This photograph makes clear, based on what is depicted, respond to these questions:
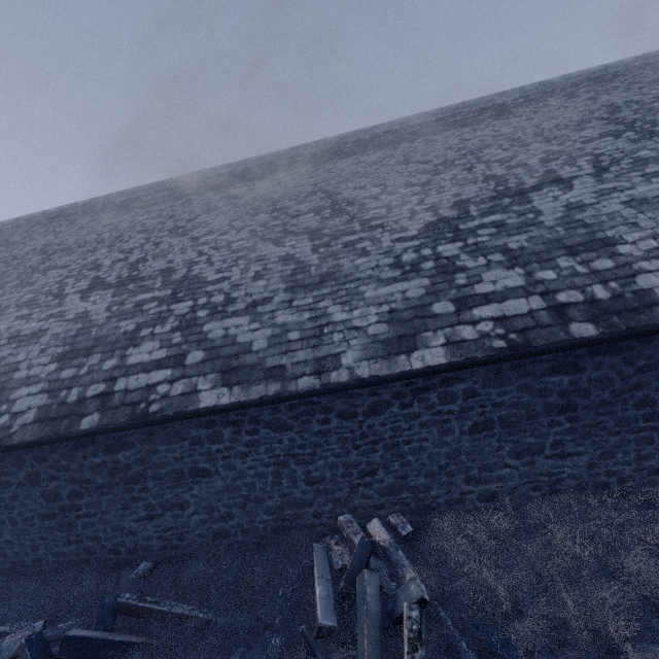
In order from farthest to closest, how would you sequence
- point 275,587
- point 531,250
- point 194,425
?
1. point 531,250
2. point 194,425
3. point 275,587

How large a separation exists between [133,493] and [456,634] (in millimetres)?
5346

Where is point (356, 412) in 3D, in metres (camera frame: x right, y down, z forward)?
(0.44, 1.33, 5.30)

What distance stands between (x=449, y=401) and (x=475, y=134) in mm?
8133

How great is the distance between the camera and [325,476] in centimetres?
549

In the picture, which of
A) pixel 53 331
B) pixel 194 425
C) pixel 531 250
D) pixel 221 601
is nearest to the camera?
pixel 221 601

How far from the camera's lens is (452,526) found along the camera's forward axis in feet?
16.5

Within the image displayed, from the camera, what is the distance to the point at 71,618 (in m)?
4.82

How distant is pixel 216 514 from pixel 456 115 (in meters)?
12.3

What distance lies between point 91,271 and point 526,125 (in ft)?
40.5

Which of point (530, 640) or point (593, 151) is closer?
point (530, 640)

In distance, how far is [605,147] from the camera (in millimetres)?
7449

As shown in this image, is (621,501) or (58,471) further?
(58,471)

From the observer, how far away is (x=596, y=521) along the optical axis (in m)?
4.73

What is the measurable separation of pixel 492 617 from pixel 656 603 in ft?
5.59

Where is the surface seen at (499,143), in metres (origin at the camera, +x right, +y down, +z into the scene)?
(4.47, -4.88, 8.65)

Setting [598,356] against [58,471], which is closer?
[598,356]

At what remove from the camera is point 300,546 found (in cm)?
528

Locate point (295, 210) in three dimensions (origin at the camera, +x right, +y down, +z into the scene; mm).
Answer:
(-919, -3169, 8781)

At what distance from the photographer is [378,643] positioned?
3574 millimetres

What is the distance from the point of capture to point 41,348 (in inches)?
277

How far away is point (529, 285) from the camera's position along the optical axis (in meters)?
5.46

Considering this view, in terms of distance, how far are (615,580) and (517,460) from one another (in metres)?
1.67
